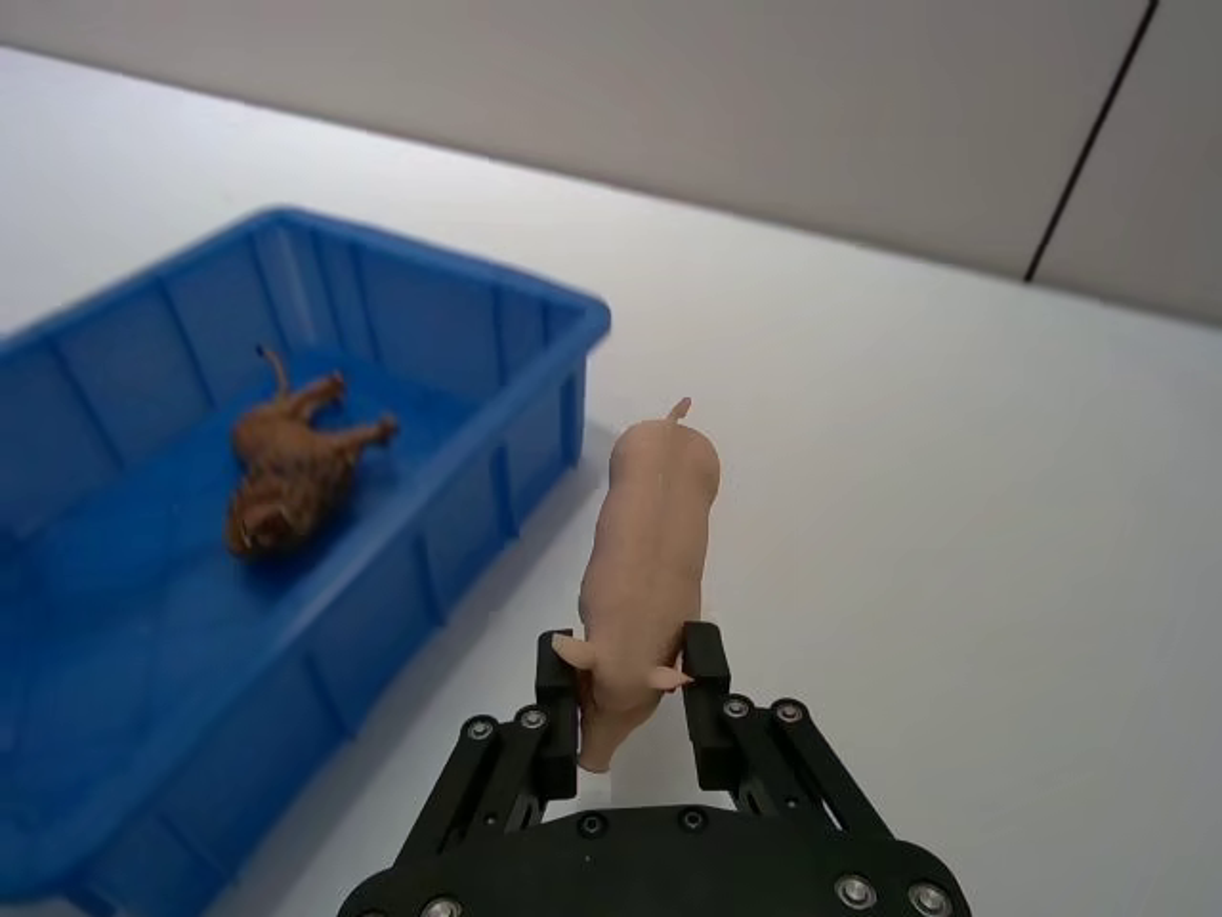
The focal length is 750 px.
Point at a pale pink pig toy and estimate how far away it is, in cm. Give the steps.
Location: (638, 600)
Edges: (585, 574), (699, 598)
Size in the image = √((699 - 585)² + (598 - 574)²) = 116 px
Actual size ≈ 2.7 cm
Depth = focal length · actual size / size in the image = 750 · 2.7 / 116 = 17.5 cm
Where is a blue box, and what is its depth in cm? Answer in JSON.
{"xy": [146, 619], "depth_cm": 26.2}
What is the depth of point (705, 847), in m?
0.113
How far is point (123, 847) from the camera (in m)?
0.151
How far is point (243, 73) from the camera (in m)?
0.617
